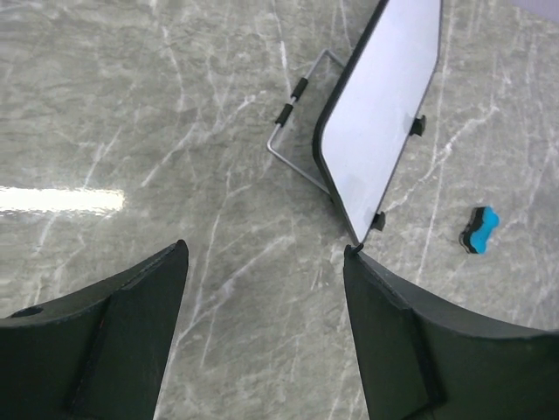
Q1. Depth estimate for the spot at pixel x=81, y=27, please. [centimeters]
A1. 30.4 centimeters.

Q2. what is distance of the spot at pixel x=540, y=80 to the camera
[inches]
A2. 24.5 inches.

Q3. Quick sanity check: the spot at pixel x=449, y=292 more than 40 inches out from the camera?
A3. No.

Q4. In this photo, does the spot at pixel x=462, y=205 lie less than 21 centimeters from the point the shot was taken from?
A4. No.

